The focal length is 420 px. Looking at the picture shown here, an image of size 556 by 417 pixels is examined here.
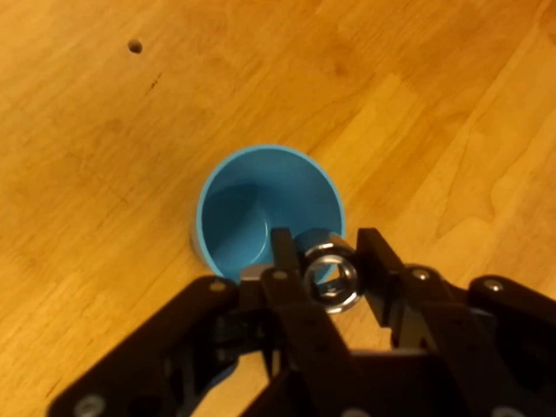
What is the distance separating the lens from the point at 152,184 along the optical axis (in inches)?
10.51

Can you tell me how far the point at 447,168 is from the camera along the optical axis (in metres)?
0.349

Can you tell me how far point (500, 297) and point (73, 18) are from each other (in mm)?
275

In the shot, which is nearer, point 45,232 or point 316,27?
point 45,232

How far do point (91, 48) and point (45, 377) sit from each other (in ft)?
0.657

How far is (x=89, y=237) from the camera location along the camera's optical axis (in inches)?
9.88

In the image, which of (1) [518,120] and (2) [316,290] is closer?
(2) [316,290]

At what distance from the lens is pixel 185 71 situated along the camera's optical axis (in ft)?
0.924

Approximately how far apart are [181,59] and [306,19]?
0.330ft

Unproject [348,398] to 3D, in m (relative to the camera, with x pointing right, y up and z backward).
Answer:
(0.012, -0.032, -0.072)

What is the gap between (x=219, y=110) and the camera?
0.287m

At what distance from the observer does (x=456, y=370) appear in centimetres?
8.4

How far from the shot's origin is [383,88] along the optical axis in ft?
1.099

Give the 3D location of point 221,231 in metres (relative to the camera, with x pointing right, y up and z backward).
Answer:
(-0.036, -0.014, -0.267)

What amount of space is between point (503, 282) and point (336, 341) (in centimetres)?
6.4

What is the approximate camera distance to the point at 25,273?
0.237 metres

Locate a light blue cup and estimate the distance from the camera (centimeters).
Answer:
(265,202), 27.4 centimeters

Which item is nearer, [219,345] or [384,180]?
[219,345]
